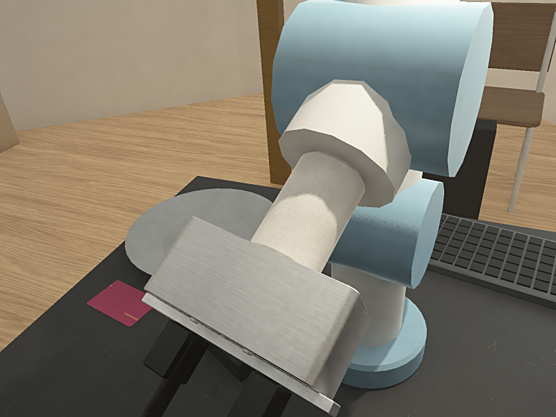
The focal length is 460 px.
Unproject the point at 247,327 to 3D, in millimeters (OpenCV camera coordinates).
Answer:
(-15, 56, 218)

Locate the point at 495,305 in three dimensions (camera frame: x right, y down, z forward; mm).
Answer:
(270, 120, 573)

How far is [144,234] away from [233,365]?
30.8 centimetres

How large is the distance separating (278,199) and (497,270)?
0.453 metres

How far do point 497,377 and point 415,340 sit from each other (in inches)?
3.71

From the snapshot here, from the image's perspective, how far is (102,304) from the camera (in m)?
0.616

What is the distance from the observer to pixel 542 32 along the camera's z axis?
6.849 feet

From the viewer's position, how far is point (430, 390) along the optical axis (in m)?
0.478

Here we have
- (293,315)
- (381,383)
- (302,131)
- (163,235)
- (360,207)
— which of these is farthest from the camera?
(163,235)

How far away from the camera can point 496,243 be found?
649 mm

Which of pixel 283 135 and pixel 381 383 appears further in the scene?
pixel 381 383

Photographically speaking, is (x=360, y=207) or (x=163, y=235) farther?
(x=163, y=235)

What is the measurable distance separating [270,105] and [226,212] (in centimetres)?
160.4

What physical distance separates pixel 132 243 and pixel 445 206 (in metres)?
1.530

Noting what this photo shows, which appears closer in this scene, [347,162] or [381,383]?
[347,162]

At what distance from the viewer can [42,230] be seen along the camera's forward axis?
2.290m

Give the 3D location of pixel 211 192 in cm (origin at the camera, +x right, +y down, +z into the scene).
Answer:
(-11.6, -2.7, 80.8)

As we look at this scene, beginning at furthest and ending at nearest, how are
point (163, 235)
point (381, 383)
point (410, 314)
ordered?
point (163, 235) > point (410, 314) > point (381, 383)

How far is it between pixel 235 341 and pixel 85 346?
1.360ft

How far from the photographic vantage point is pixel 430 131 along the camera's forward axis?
24.7 cm

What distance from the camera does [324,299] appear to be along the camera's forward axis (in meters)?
0.213

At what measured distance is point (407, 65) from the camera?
0.244 metres

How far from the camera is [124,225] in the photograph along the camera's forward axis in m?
2.283
